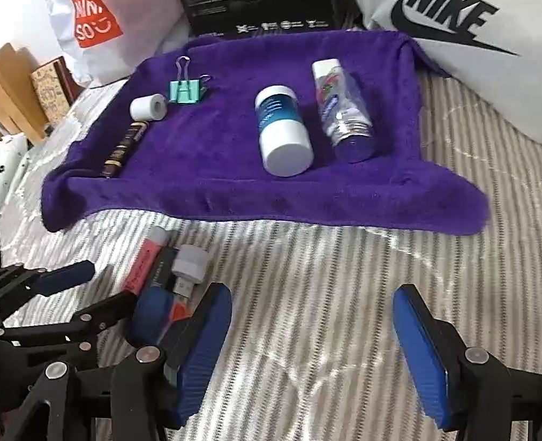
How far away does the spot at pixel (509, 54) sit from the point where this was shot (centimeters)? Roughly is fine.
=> Looking through the camera, the spot at pixel (509, 54) is about 18 centimeters away.
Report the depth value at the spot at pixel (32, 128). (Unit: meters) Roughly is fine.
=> The spot at pixel (32, 128) lies at roughly 0.76 meters from the camera.
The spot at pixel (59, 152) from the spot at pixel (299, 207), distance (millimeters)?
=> Going straight from the spot at pixel (59, 152) to the spot at pixel (299, 207) covers 384 millimeters.
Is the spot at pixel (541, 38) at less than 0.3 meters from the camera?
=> yes
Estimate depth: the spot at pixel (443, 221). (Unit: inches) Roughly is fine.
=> In this image, the depth of the spot at pixel (443, 221) is roughly 7 inches.
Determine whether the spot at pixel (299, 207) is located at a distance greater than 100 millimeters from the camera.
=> yes
